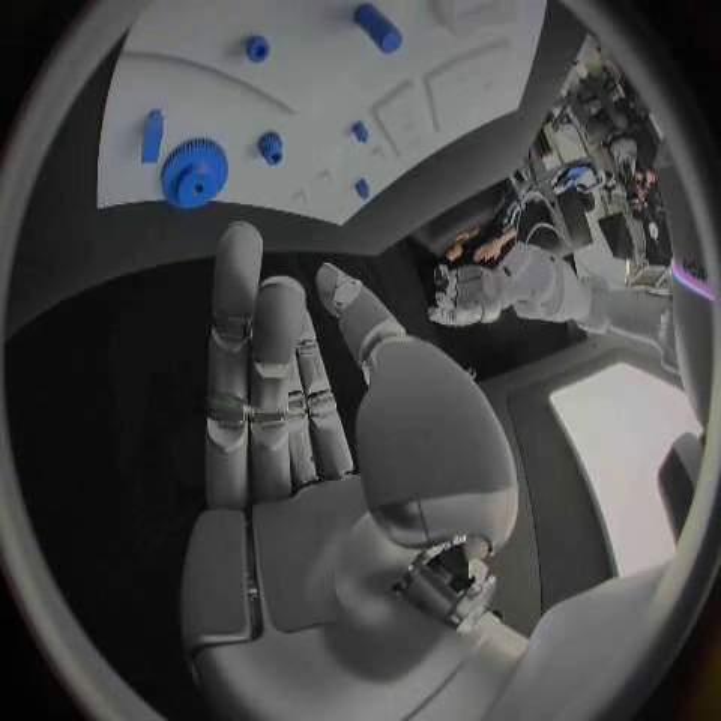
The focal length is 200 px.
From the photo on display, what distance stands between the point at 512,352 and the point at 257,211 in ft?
9.880

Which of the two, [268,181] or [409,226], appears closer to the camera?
[268,181]

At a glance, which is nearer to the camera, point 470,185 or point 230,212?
point 230,212

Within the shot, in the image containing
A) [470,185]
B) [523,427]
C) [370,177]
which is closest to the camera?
[370,177]

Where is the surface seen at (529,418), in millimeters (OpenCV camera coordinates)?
(1782, 488, 1577)

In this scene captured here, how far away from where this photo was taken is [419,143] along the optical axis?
227 millimetres

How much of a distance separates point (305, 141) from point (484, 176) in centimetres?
55.2

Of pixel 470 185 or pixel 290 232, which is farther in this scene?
pixel 470 185

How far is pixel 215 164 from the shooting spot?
0.374ft

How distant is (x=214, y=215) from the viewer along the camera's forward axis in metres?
0.186

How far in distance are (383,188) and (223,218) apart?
0.289 m

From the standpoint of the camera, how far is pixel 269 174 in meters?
0.180

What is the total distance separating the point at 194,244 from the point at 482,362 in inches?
125.71

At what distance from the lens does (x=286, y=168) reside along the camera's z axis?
185 millimetres

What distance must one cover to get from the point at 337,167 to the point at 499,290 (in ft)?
1.140

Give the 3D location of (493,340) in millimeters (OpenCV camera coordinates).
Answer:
(1933, -207, 2434)

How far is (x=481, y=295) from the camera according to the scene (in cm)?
35.0

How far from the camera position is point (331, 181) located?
0.241 metres

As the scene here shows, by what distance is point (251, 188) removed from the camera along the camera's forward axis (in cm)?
18.3

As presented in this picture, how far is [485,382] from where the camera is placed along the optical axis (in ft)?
8.503

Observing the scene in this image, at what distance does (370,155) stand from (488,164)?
1.262 ft

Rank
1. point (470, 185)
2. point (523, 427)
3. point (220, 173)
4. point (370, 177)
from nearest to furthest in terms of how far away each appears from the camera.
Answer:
1. point (220, 173)
2. point (370, 177)
3. point (470, 185)
4. point (523, 427)

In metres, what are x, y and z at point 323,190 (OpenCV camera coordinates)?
(-0.046, -0.200, 0.258)
